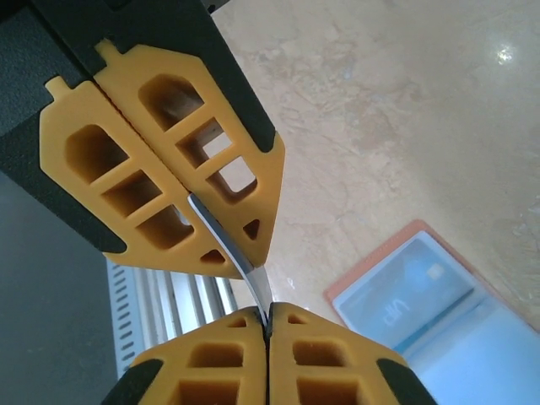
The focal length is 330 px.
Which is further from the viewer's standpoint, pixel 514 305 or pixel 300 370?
pixel 514 305

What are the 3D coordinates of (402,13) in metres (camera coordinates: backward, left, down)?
(-0.369, -0.151, -0.209)

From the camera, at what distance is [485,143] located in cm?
28.0

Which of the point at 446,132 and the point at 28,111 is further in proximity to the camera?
the point at 446,132

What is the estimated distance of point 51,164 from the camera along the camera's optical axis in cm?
6.8

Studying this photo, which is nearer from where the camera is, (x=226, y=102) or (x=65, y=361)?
(x=226, y=102)

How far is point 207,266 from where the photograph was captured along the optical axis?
0.09 metres

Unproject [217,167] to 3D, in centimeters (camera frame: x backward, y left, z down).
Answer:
(-7.7, 1.2, -0.8)

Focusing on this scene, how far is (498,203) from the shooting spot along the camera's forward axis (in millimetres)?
259

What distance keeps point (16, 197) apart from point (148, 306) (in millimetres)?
403

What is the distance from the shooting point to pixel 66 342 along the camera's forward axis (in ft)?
1.32

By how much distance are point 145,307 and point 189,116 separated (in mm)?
351

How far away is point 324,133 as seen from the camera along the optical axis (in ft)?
1.16

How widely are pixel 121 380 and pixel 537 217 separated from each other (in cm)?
29.4

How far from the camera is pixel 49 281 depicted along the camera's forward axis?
461mm

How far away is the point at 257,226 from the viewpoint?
0.288 feet

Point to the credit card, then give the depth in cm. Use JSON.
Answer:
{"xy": [218, 229], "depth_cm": 8.0}

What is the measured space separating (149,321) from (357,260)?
9.19 inches
